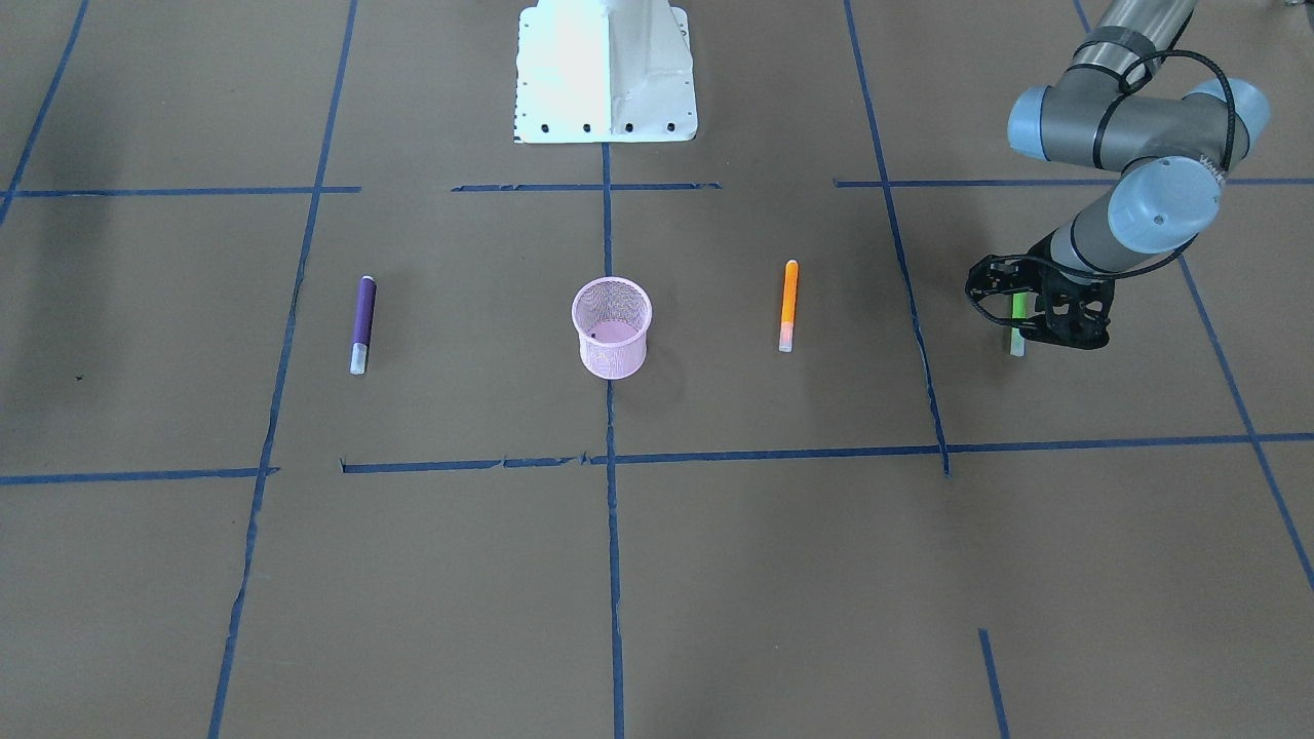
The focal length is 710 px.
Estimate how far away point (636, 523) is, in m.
0.804
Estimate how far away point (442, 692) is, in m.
0.728
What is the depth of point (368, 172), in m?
0.989
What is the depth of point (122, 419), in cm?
83.2
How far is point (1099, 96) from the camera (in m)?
0.727
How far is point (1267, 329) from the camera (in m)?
0.951
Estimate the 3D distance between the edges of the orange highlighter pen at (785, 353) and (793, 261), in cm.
13.2
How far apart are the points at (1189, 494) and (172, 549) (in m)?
1.168
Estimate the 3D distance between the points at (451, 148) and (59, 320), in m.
0.532
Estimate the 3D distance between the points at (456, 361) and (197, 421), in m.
0.306
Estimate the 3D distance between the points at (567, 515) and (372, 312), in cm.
36.0
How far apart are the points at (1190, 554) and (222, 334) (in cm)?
118.5
